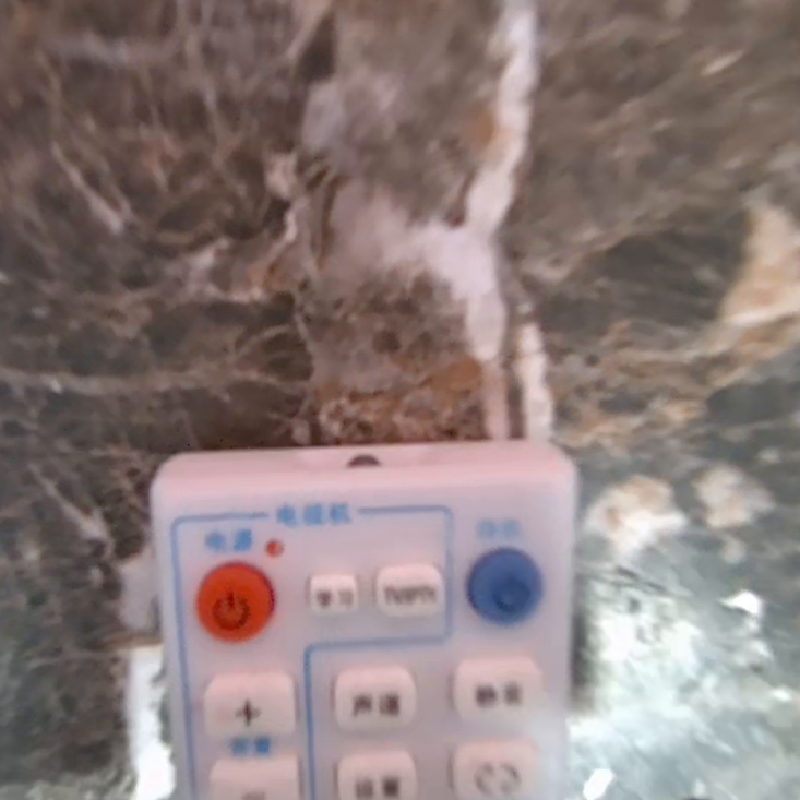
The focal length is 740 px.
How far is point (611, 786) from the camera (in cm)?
11.4
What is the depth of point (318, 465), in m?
0.084
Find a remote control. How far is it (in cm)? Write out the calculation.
Pixel: (368, 578)
Opposite edges: (178, 771), (564, 771)
Size in pixels = 564 − 178 = 386 px
Physical size ≈ 4.7 cm
Depth = focal length × physical size ÷ size in pixels = 740 × 4.7 ÷ 386 = 9.0 cm
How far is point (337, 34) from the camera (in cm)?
8.5
